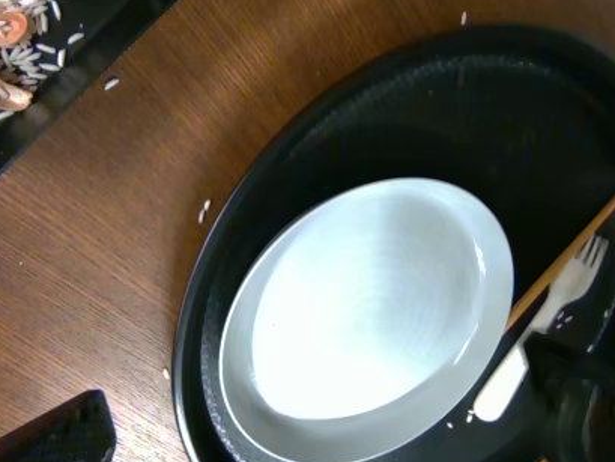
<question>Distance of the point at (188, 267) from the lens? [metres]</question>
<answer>0.248 m.</answer>
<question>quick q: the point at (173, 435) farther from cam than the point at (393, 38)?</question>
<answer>Yes.</answer>
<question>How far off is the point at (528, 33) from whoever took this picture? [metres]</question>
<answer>0.247 m.</answer>
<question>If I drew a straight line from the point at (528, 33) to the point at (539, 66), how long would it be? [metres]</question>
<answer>0.025 m.</answer>
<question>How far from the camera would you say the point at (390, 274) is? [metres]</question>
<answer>0.284 m.</answer>
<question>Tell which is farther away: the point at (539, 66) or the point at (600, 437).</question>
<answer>The point at (539, 66).</answer>
